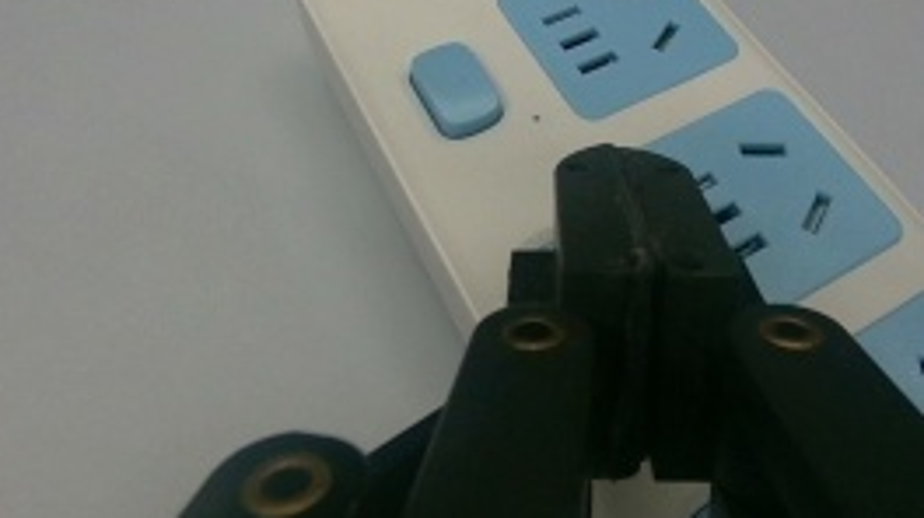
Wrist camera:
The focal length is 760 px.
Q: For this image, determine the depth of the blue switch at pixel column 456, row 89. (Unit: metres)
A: 0.128m.
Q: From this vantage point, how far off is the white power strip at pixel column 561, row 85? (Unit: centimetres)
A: 13.1cm.
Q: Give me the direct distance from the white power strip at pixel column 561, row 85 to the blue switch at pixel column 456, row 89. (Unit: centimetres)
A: 1.8cm.
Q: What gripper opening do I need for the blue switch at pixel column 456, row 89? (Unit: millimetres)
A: 12mm.
